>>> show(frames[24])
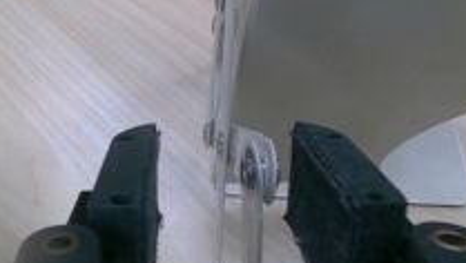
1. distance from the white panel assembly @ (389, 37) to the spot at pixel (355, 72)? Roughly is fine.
Roughly 17 mm.
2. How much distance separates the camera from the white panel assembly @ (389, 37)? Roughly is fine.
Roughly 143 mm.
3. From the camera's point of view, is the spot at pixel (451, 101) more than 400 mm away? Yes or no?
No.
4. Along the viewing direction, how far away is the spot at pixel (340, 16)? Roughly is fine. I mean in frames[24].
Roughly 134 mm.
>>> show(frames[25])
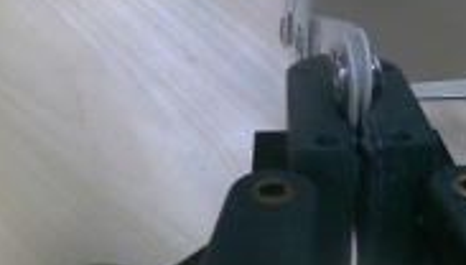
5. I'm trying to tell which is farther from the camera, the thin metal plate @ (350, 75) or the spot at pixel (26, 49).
The spot at pixel (26, 49).
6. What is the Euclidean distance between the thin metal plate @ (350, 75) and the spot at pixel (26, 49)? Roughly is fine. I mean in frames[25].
Roughly 202 mm.
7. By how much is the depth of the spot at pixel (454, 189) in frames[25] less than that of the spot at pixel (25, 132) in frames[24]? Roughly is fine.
188 mm.
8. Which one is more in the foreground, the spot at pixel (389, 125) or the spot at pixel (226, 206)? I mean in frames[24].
The spot at pixel (389, 125).
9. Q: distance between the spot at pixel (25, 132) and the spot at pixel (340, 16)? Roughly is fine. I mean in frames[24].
Roughly 192 mm.
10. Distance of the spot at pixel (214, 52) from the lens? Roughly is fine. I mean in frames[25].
Roughly 251 mm.
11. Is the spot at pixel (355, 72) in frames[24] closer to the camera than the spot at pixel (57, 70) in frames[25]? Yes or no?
Yes.
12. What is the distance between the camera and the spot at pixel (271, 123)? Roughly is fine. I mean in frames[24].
Roughly 179 mm.
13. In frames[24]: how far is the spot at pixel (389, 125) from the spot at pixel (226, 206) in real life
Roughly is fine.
Roughly 96 mm.
